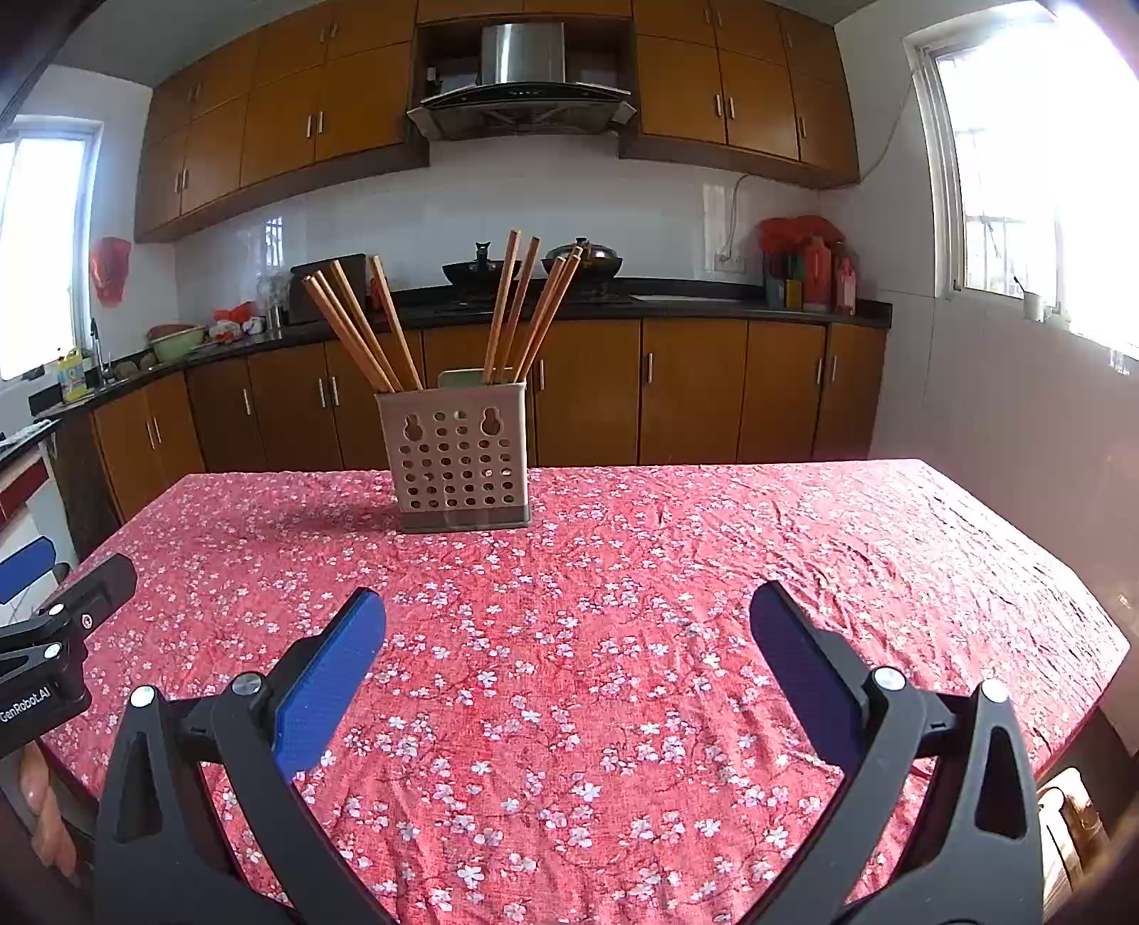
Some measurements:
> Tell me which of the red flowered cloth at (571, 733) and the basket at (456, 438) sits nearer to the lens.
The red flowered cloth.
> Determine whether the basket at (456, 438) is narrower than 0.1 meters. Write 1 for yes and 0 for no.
0
